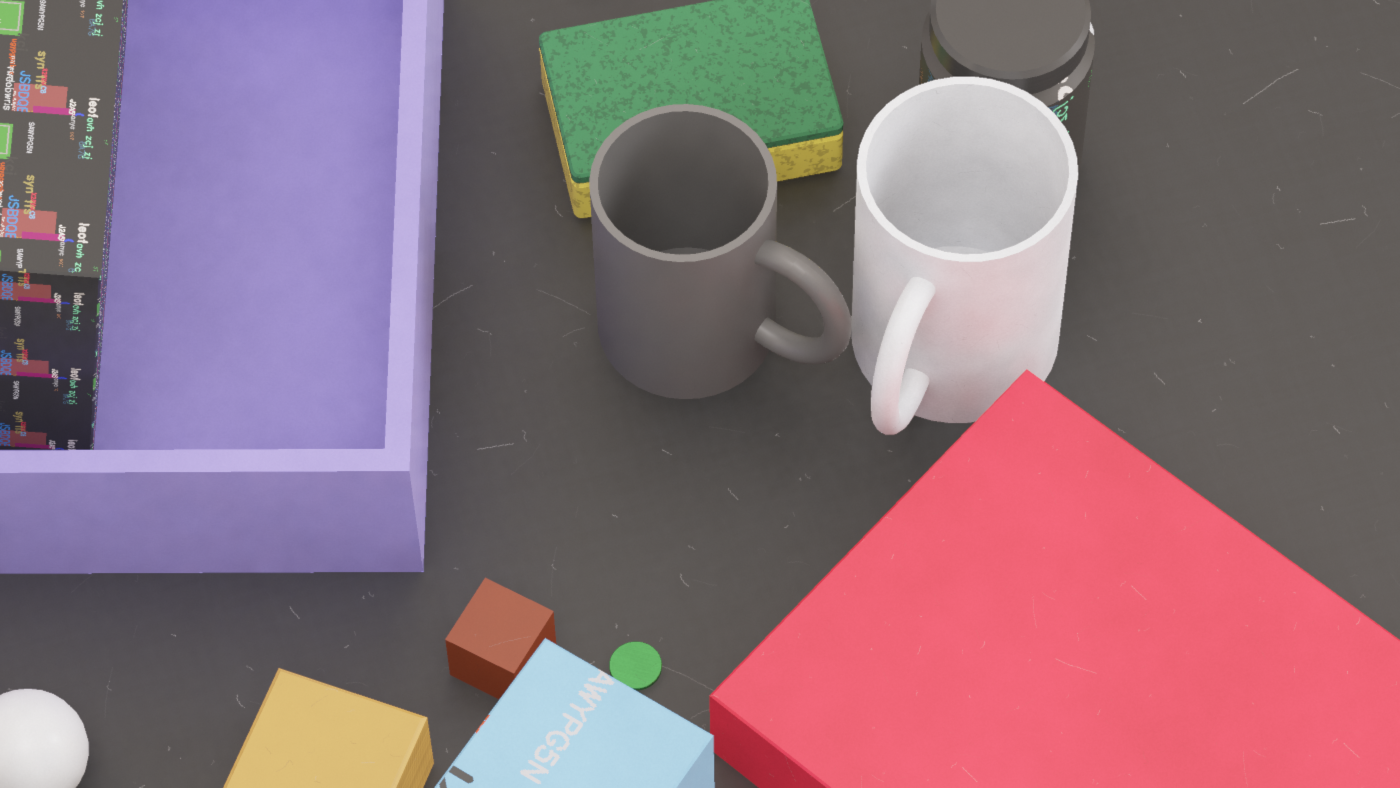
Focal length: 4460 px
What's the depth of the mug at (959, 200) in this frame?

It's 1.65 m away.

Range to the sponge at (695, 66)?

Roughly 1.69 m.

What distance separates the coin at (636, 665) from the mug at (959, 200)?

Close to 0.21 m.

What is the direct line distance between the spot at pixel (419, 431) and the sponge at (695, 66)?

It comes to 0.19 m.

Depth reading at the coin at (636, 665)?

It's about 1.59 m away.

